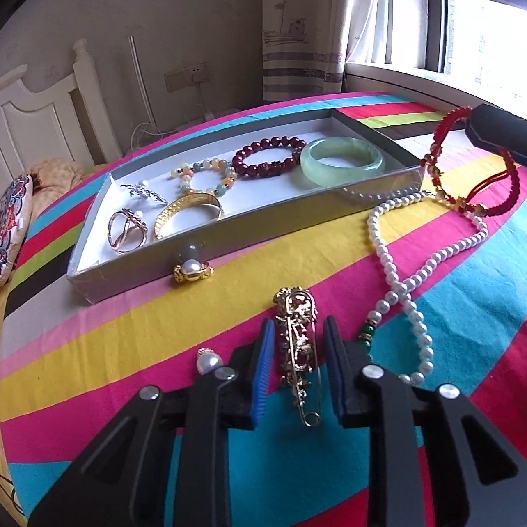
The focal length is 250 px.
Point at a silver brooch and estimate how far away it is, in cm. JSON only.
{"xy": [144, 192], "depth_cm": 20.0}
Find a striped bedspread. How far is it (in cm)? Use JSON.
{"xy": [136, 334], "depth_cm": 13.2}
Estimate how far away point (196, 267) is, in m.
0.151
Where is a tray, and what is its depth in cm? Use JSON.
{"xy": [234, 227], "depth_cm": 15.4}
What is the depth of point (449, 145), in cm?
28.6
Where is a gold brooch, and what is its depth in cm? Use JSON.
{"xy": [298, 346], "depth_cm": 12.1}
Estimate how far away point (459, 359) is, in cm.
11.2
